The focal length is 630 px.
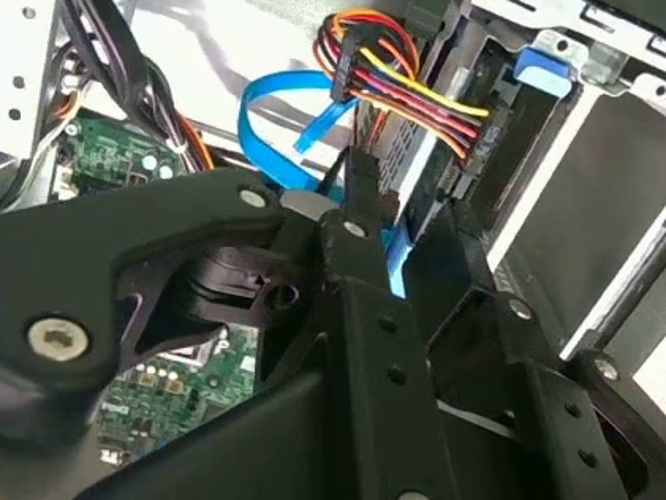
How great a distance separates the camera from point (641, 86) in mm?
187

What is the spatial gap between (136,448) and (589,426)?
429 mm

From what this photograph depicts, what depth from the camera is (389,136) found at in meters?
0.264

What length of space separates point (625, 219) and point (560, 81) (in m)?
0.087

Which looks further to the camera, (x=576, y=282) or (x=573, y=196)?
(x=573, y=196)

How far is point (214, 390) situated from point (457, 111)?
0.307 meters

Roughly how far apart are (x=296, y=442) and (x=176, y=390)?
374mm

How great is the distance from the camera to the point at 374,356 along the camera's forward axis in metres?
0.085

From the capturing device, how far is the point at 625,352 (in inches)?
8.68

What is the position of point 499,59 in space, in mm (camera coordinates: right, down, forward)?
(52, -59, 192)

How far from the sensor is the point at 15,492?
63mm

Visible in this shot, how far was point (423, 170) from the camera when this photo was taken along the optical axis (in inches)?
8.38

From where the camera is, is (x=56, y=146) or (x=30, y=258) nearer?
(x=30, y=258)

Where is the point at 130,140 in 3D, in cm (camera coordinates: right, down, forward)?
(-10.9, -6.0, 34.4)

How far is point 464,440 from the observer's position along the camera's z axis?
0.293 feet

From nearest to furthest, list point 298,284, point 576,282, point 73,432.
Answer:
1. point 73,432
2. point 298,284
3. point 576,282

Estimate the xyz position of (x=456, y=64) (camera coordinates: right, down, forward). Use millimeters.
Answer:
(40, -61, 203)

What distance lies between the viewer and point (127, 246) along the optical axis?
0.088 metres

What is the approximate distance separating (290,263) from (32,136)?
11.4 cm

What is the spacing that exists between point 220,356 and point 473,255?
0.308m

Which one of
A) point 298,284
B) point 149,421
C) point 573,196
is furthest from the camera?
point 149,421

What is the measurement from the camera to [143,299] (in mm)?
94

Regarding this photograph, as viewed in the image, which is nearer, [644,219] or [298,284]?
[298,284]
